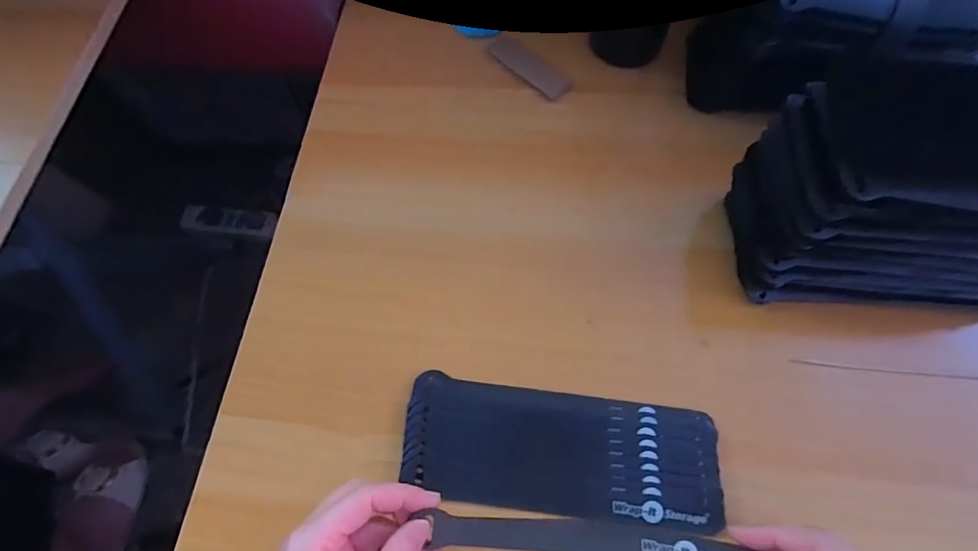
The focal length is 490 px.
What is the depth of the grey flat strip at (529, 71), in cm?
46.7
